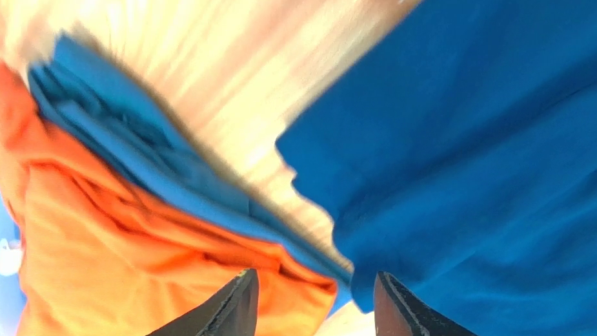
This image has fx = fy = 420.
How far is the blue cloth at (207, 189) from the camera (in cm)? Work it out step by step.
Real size ≈ 22.2 cm
Opposite edges: (44, 64), (350, 299)
Apparent size = √((350 − 44)² + (299 − 64)²) = 386 px
Distance from the camera = focal length × real size ÷ apparent size = 420 × 22.2 ÷ 386 = 24.2 cm
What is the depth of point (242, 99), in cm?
22.9
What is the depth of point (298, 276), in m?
0.257
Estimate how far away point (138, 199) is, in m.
0.238
